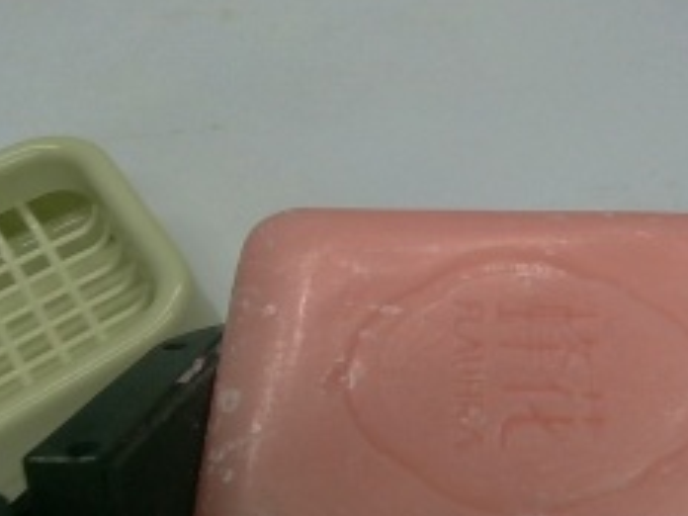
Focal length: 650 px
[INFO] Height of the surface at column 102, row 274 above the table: 0.015 m
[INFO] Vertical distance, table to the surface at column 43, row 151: 0.031 m
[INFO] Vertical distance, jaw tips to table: 0.059 m
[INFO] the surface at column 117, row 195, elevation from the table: 0.031 m
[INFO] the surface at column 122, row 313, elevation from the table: 0.016 m
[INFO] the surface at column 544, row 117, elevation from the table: 0.000 m
